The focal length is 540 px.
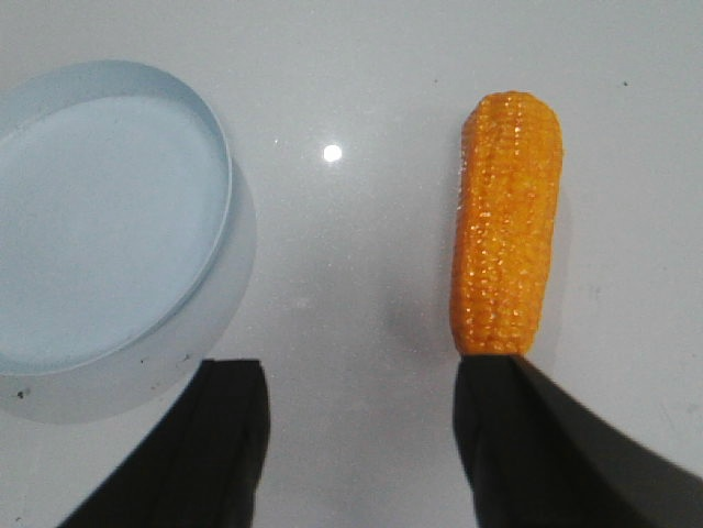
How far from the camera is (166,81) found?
0.32 m

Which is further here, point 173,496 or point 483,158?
point 483,158

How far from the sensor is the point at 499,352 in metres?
0.22

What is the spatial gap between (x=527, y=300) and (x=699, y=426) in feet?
0.30

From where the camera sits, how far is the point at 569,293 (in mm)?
255

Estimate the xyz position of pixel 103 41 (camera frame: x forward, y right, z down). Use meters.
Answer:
(0.354, -0.158, -0.136)

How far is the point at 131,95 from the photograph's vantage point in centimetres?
33.4

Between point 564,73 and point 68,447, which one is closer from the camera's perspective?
point 68,447

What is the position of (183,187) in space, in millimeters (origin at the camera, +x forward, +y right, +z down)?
(305, -92, -36)

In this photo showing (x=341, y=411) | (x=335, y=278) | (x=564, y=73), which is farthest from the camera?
(x=564, y=73)

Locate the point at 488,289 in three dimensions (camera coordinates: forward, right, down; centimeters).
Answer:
(22.1, 5.7, 1.6)

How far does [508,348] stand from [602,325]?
60 millimetres

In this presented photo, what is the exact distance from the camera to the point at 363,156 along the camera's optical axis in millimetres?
297

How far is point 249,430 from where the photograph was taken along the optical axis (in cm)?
9.3

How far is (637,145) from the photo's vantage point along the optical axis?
277mm

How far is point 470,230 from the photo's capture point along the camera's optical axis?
23.2 cm

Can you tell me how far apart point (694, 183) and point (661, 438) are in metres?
0.12

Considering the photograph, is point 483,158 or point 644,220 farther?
point 644,220

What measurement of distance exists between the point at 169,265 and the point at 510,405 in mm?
230

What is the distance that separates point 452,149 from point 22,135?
25.9 cm

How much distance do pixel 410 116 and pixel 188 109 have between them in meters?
0.13

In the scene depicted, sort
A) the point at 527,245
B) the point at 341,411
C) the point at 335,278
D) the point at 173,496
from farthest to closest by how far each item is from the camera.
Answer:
the point at 335,278 > the point at 341,411 > the point at 527,245 > the point at 173,496

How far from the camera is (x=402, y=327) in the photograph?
0.26 meters
